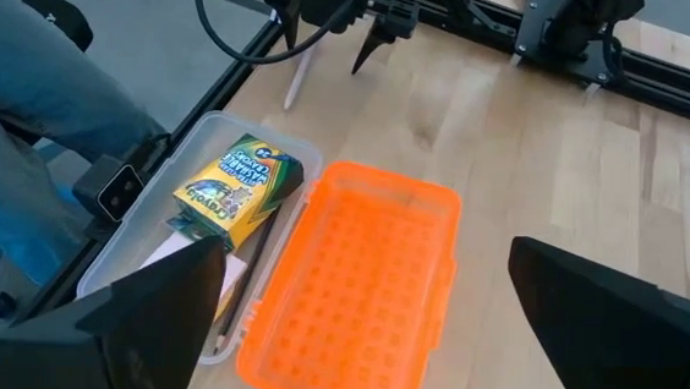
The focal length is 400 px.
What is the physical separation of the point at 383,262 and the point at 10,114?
71.7 cm

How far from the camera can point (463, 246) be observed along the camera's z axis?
0.402 m

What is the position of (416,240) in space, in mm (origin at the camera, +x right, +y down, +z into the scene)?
(70, 45, 391)

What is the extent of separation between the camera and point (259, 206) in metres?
0.348

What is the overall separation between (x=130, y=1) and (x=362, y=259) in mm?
2022

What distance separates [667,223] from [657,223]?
1.2 cm

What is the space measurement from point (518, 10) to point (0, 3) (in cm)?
79.2

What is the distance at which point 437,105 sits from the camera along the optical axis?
1.645 ft

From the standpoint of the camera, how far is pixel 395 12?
43.5 centimetres

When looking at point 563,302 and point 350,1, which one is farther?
point 350,1

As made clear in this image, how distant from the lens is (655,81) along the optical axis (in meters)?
0.563

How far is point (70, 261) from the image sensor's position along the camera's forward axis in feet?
1.106

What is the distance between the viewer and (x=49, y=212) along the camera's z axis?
2.233 feet

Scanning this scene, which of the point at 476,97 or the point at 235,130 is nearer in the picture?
the point at 235,130

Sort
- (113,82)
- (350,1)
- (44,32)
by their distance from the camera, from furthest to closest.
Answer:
(113,82), (44,32), (350,1)

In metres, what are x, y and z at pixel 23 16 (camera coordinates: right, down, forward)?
(-0.523, -0.290, 0.620)

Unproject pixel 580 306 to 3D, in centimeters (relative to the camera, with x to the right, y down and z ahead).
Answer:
(4.9, 2.3, 8.3)

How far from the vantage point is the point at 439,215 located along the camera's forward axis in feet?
1.333

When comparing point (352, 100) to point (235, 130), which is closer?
point (235, 130)

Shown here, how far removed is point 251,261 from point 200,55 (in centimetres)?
157.7

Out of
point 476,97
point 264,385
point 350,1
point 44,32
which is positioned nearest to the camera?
point 264,385

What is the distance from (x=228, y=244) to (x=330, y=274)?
0.315ft

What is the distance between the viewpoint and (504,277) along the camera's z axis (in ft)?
1.279
